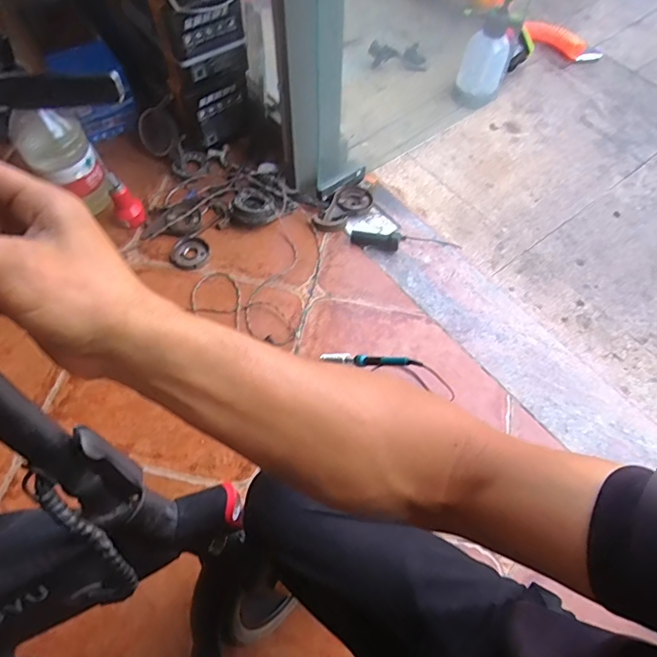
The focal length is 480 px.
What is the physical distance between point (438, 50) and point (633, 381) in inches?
48.82

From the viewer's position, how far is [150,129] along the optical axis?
1.281 meters

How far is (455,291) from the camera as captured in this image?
117.5cm

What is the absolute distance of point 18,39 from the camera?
1.311 m

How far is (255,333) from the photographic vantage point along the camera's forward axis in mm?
1103

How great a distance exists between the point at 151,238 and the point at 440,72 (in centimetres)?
116.8

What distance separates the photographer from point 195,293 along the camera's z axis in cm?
116.0

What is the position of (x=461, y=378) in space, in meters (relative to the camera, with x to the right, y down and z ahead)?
(0.297, 0.112, 1.073)

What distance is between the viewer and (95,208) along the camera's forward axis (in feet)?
3.991

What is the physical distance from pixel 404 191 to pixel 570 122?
2.118 feet

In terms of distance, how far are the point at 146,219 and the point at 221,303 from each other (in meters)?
0.341

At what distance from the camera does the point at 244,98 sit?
4.223ft

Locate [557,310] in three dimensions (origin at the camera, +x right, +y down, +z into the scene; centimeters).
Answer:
(59.6, -4.8, 124.9)

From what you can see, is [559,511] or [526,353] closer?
[559,511]

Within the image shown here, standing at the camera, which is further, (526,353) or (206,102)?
(206,102)

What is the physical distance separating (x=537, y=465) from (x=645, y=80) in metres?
1.940

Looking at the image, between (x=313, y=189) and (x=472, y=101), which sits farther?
(x=472, y=101)

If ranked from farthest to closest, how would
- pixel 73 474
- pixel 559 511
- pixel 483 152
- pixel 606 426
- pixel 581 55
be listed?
pixel 581 55 > pixel 483 152 > pixel 606 426 > pixel 73 474 > pixel 559 511

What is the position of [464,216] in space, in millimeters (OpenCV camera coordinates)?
(395, -324, 1390)

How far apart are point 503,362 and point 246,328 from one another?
0.590 meters

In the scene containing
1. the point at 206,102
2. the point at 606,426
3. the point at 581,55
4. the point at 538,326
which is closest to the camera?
the point at 606,426

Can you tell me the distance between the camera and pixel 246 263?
1197mm

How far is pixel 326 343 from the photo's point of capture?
1100 mm
